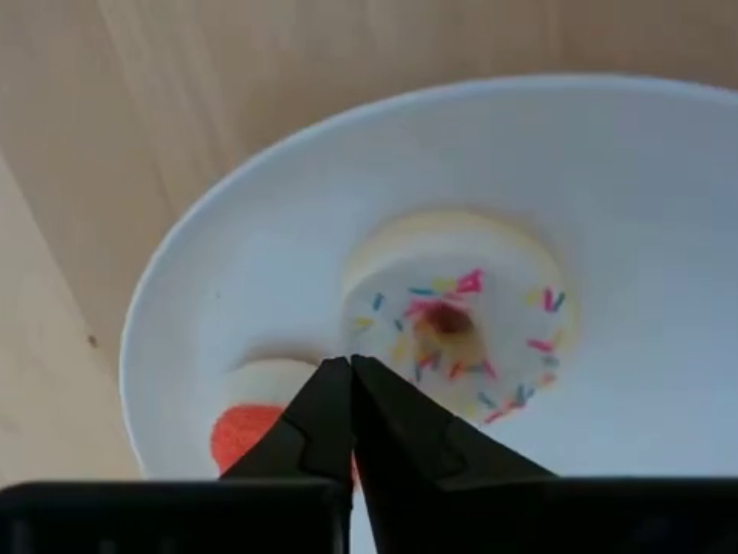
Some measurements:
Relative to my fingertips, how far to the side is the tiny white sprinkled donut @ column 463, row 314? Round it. Right: 3 cm.
